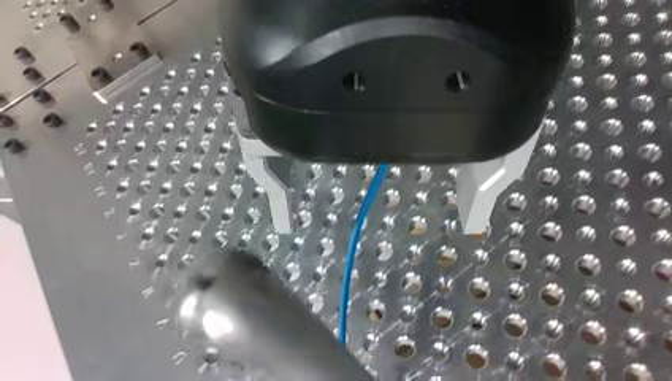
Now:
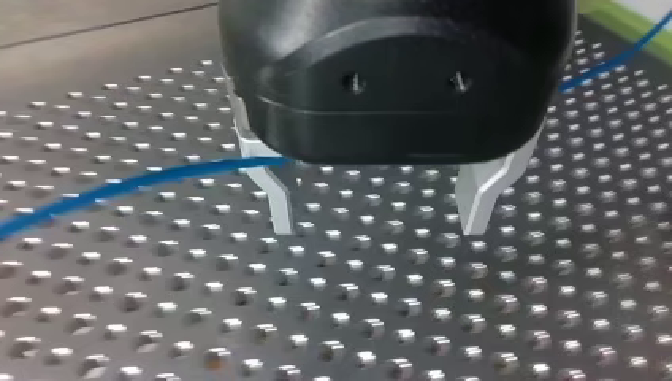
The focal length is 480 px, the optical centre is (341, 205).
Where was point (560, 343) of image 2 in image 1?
out of view
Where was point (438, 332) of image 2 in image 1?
out of view
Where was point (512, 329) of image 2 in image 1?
out of view
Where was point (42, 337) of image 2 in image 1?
out of view
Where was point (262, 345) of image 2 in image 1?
out of view
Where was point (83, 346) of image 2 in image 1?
out of view
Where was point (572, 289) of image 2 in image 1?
out of view
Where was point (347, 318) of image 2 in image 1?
out of view
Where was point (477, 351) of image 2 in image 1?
out of view
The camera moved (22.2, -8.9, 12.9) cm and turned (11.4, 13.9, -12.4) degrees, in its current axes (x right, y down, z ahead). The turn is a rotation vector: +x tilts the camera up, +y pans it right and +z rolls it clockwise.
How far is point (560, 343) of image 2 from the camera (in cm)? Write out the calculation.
In image 1: out of view, so can't triangulate
Depth: about 20.8 cm
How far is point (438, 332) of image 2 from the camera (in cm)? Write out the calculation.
In image 1: out of view, so can't triangulate
Depth: about 20.6 cm
